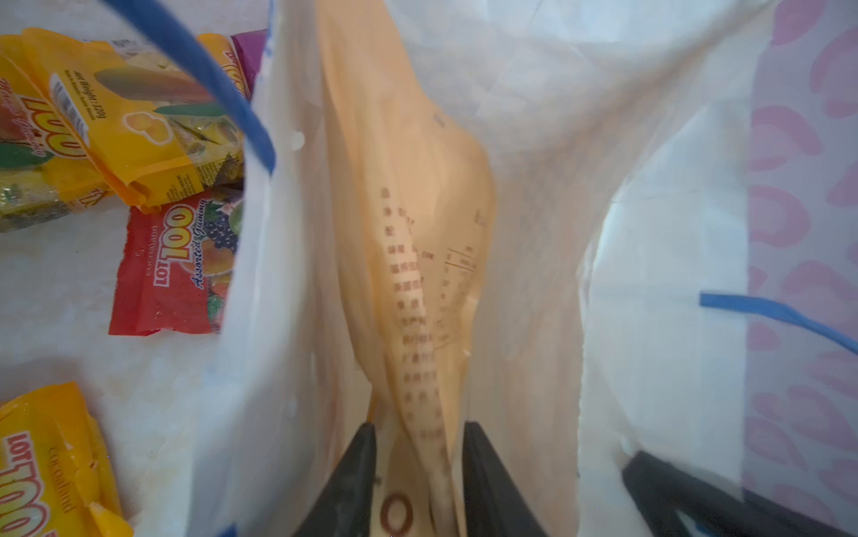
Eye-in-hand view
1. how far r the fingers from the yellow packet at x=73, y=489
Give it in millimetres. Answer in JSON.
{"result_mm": 285}
